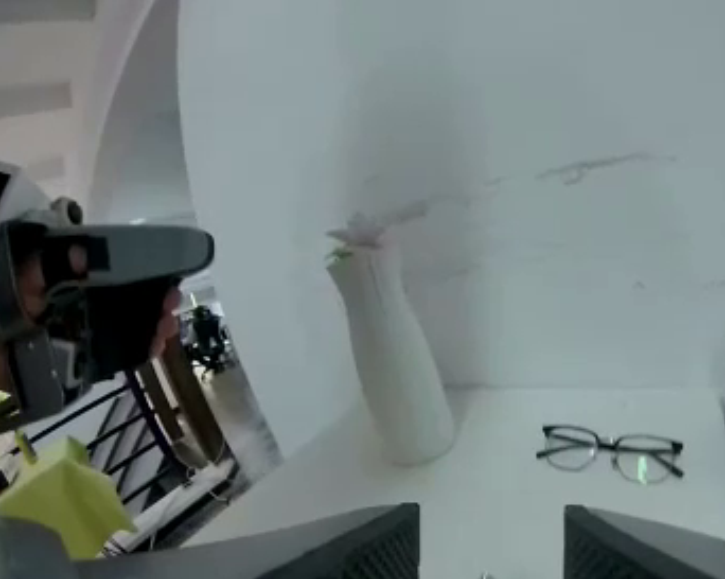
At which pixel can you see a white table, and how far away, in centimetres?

[507, 501], 22.4 cm

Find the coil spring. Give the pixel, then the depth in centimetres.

I can't tell, because I don't see any coil spring.

